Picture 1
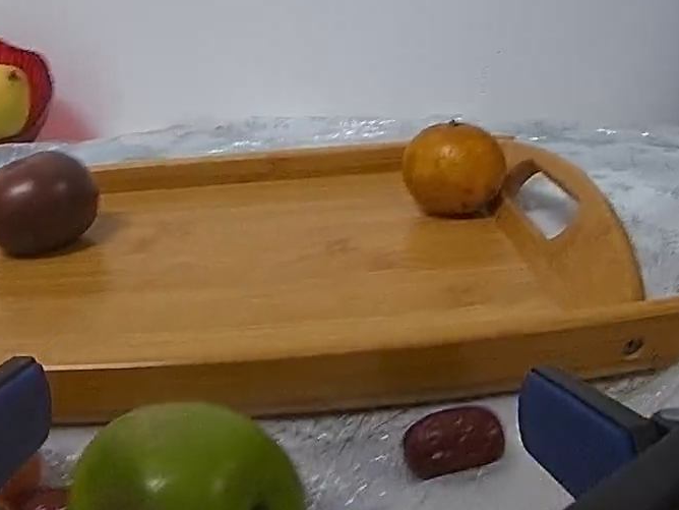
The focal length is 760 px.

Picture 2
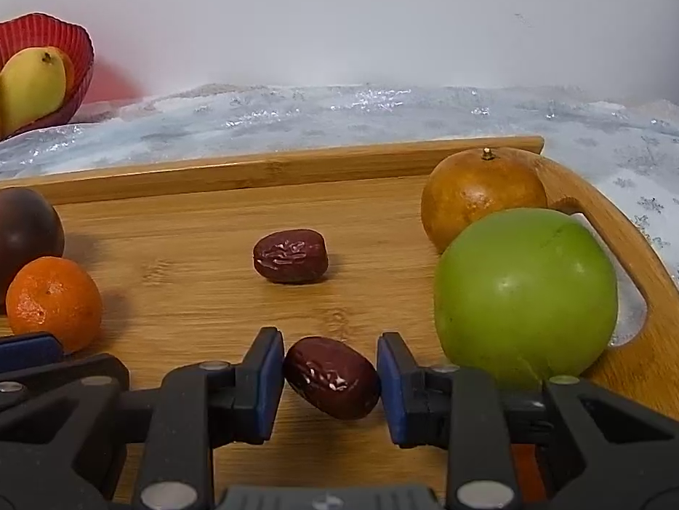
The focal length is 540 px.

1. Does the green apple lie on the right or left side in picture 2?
Right.
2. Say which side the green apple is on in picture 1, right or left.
Left.
